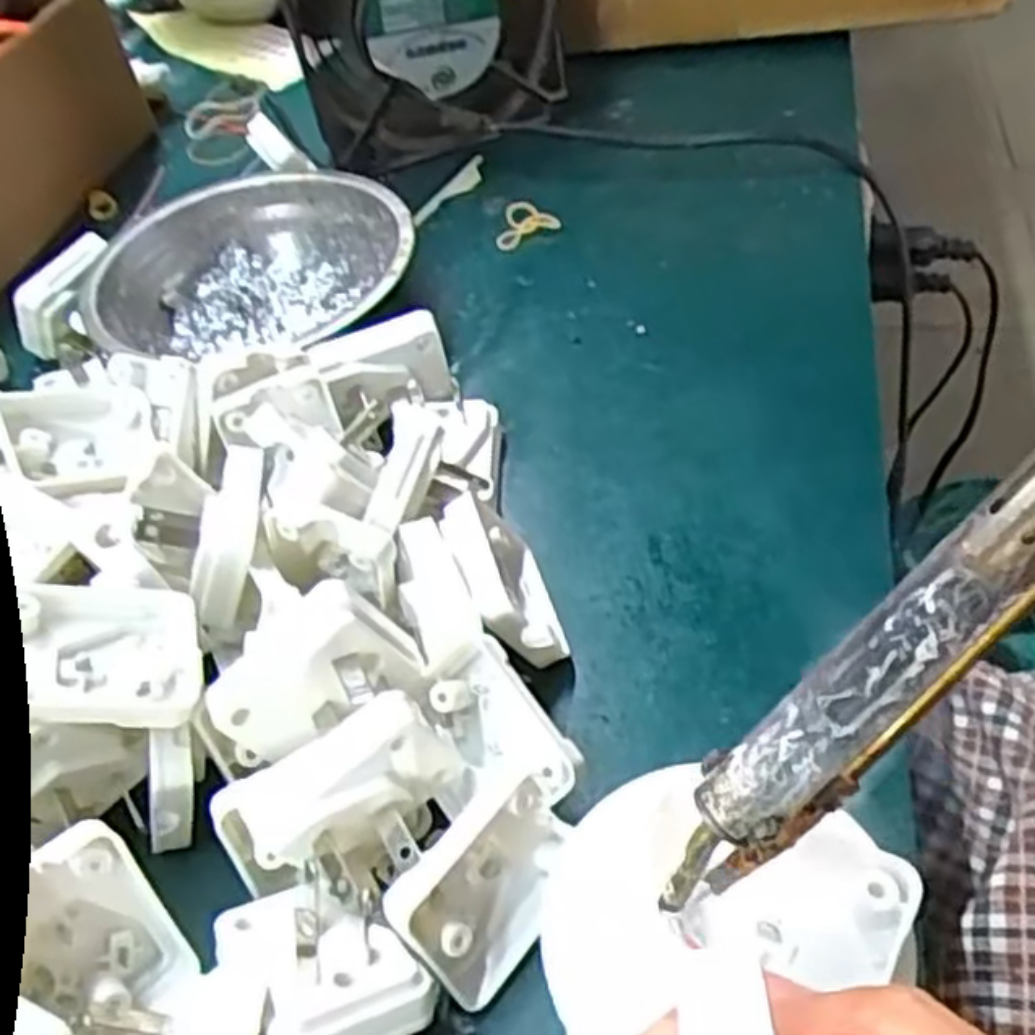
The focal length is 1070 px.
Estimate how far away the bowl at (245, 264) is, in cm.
43.1
